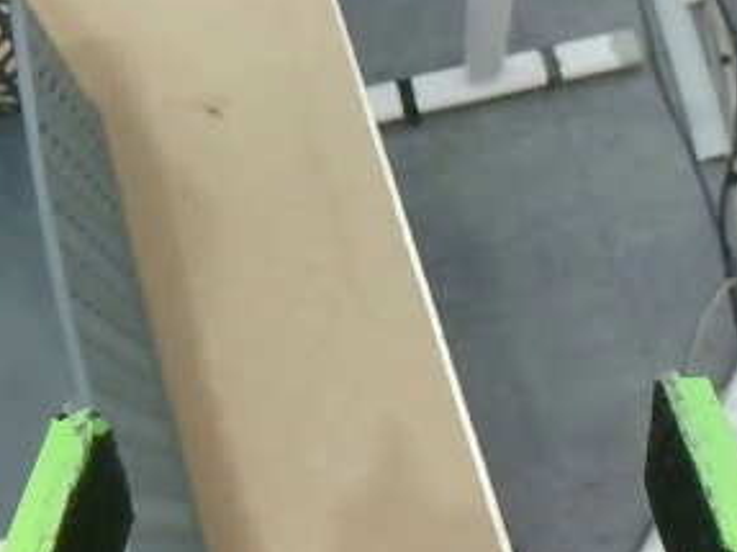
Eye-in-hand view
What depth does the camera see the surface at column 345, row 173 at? 43.4 centimeters.
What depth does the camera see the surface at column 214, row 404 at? 41.1 centimeters.
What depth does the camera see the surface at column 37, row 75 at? 32.9 centimeters.
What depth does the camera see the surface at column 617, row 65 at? 138.5 centimeters.
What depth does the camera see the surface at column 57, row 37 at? 47.0 centimeters.
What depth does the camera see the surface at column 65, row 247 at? 30.9 centimeters.
